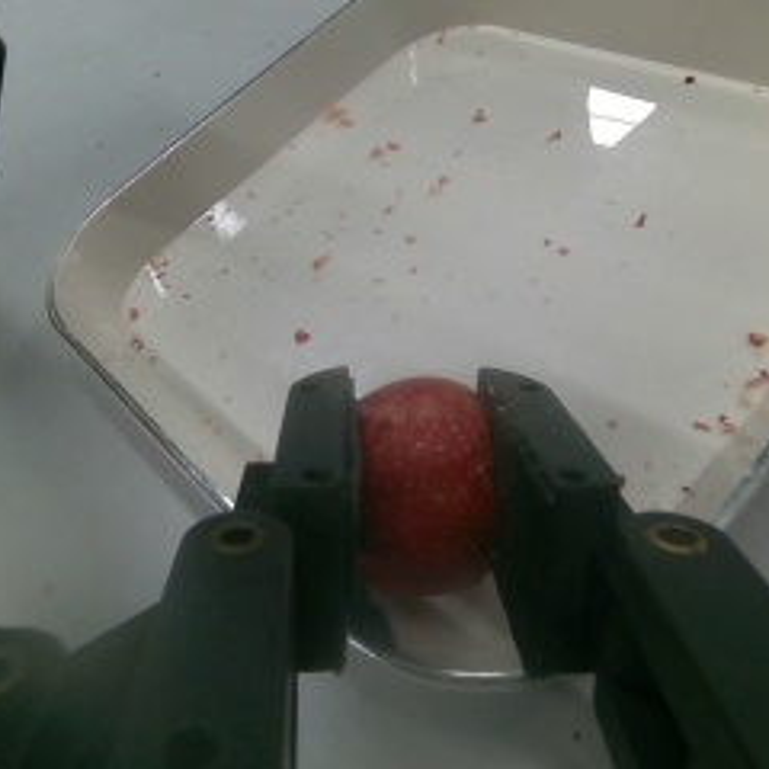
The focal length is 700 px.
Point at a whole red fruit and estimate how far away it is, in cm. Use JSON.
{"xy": [421, 418], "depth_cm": 8.8}
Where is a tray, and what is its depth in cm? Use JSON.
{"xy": [623, 200], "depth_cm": 14.3}
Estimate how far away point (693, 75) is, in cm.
15.7
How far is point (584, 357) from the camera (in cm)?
12.5
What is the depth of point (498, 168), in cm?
15.9
